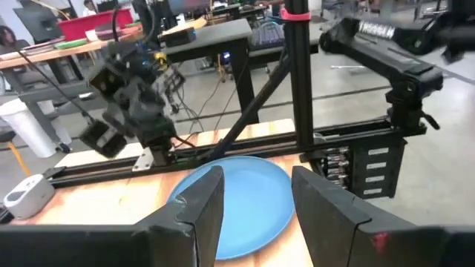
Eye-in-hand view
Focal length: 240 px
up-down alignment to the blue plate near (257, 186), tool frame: down: 22.6 centimeters
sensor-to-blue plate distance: 52.4 centimeters
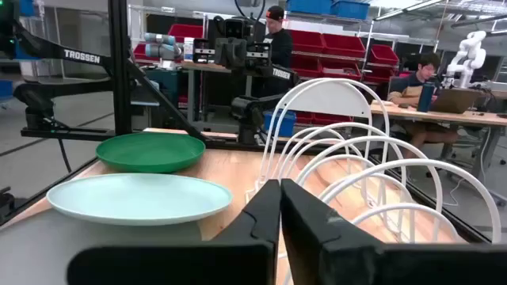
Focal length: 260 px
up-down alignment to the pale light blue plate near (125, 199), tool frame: down: 19.0 centimeters
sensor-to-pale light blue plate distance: 44.2 centimeters
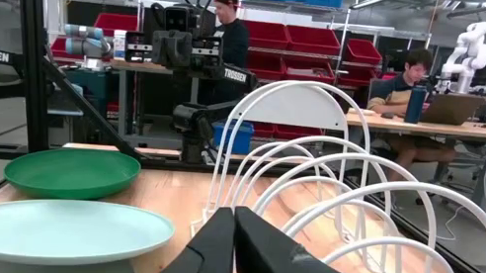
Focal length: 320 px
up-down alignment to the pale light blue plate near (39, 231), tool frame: down: 19.0 centimeters
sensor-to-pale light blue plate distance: 44.2 centimeters
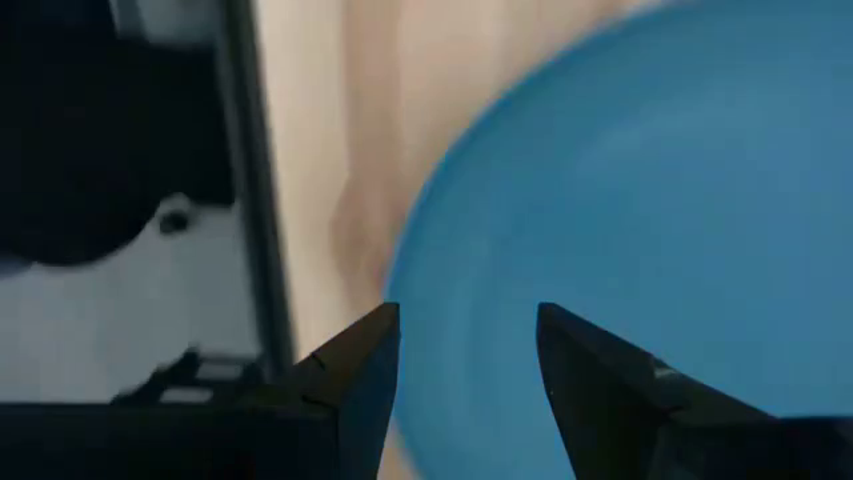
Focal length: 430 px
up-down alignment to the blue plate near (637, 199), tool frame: up: 1.4 centimeters
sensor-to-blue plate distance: 16.0 centimeters
